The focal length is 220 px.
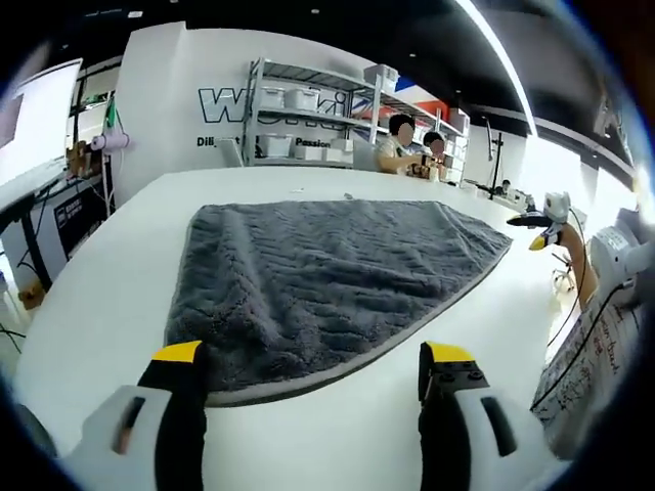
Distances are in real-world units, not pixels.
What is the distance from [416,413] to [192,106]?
2875 mm

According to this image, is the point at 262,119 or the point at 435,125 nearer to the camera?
the point at 262,119

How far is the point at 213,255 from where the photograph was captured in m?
0.189

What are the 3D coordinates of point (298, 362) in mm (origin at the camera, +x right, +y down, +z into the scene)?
(-14, 66, 110)

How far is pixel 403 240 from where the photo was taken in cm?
29.4

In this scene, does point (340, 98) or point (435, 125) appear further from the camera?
point (435, 125)

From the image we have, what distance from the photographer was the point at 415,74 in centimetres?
281.0

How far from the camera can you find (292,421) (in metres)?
0.085

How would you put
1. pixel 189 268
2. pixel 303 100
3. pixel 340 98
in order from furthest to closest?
pixel 340 98 → pixel 303 100 → pixel 189 268

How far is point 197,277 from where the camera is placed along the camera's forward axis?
0.161m

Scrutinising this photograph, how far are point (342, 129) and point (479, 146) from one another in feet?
14.532

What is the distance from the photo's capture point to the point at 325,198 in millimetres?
494

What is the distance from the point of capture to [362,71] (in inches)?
104.12

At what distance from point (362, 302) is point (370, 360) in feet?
0.167

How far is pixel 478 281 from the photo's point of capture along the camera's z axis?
223mm

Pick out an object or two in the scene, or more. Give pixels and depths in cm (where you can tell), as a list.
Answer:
- metal shelf rack (308, 114): 196.2 cm
- white table (102, 286)
- grey plush towel (317, 277): 19.0 cm

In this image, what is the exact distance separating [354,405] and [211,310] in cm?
10.7

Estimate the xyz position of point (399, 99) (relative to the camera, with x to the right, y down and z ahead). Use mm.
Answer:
(1142, -2163, 2499)
